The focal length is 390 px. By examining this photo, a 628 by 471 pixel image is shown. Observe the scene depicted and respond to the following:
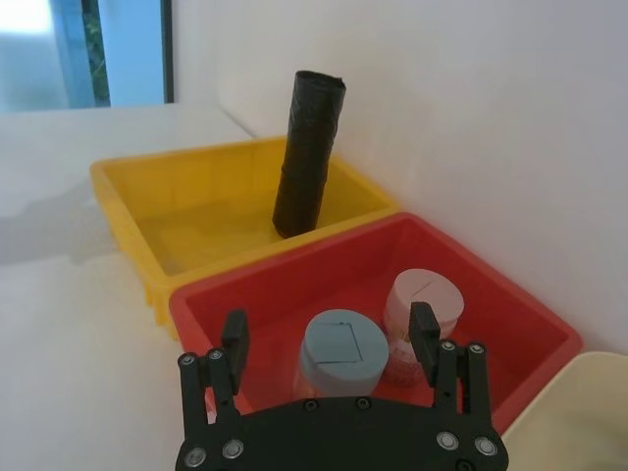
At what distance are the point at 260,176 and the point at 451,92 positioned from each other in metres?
0.227

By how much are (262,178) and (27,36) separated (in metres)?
1.815

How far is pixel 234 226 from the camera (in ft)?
1.356

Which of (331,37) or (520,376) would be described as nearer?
(520,376)

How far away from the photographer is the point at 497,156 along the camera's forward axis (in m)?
0.312

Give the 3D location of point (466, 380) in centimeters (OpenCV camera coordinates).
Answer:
(5.5, 5.3, 14.1)

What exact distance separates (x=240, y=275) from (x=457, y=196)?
209 mm

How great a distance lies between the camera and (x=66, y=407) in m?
0.244

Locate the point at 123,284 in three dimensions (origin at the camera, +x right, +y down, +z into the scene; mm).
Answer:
(-163, 41, 325)

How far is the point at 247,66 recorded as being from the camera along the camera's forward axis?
22.58 inches

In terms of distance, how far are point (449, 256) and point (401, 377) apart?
0.374ft

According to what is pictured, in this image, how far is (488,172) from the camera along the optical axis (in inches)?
12.64

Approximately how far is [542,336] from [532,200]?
10.4 centimetres

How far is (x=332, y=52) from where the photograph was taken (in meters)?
0.428

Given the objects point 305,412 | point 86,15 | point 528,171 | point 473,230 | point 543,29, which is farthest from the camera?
point 86,15

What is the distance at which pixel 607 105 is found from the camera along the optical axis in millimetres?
247

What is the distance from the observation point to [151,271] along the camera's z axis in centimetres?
25.6

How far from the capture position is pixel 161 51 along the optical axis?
2.570ft

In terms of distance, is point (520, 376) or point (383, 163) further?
point (383, 163)

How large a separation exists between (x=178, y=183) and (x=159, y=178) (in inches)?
0.81

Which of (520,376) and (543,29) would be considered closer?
(543,29)

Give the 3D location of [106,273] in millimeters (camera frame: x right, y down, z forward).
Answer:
(-180, 33, 331)

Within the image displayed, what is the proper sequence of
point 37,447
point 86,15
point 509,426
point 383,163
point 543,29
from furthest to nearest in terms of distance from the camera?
point 86,15, point 383,163, point 543,29, point 37,447, point 509,426
